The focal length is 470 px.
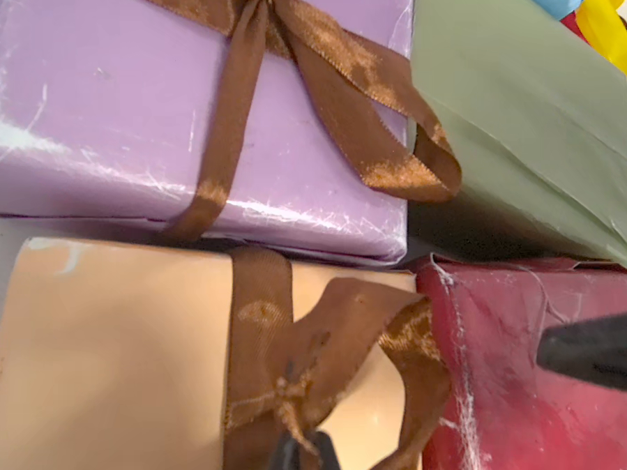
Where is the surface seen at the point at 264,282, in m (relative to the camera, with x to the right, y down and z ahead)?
(-0.015, 0.013, 0.147)

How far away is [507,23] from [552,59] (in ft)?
0.118

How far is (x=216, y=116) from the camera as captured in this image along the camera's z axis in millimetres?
133

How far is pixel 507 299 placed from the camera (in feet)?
0.606

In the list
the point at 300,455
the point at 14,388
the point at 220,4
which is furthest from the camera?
the point at 220,4

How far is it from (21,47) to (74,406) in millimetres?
83

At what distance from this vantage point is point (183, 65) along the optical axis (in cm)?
13.2

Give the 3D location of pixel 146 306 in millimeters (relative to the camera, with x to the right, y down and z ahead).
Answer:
(-46, 18, 130)

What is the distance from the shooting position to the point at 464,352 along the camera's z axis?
16.9 cm

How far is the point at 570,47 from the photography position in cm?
26.8

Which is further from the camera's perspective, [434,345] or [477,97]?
[477,97]

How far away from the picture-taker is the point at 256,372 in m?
0.140

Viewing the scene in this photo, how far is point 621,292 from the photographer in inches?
8.80

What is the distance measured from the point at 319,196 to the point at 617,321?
0.085 metres

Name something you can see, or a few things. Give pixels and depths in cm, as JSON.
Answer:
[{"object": "peach-orange box", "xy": [100, 396], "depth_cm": 12.2}]

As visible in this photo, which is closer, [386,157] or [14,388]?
[14,388]

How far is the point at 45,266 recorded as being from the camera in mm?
120

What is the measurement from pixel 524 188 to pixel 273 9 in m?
0.142
